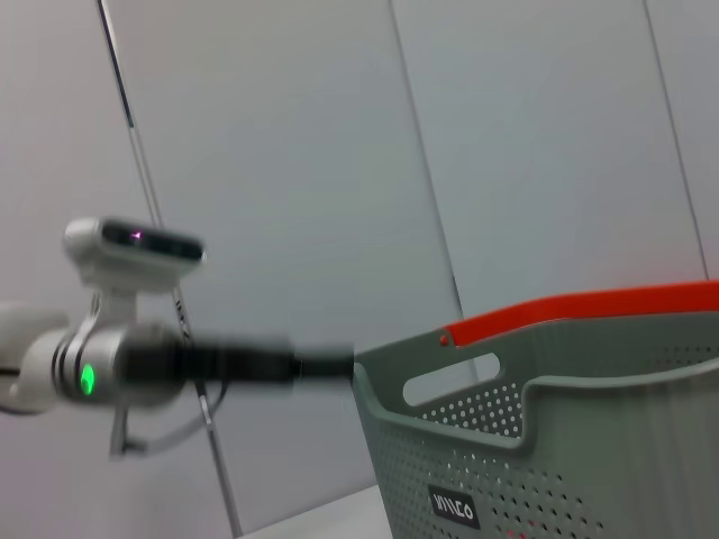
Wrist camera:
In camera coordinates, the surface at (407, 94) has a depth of ninety centimetres.
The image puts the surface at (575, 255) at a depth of seventy-one centimetres.
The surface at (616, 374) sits sixty-three centimetres from the camera.
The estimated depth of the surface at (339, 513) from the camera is seventy-eight centimetres.
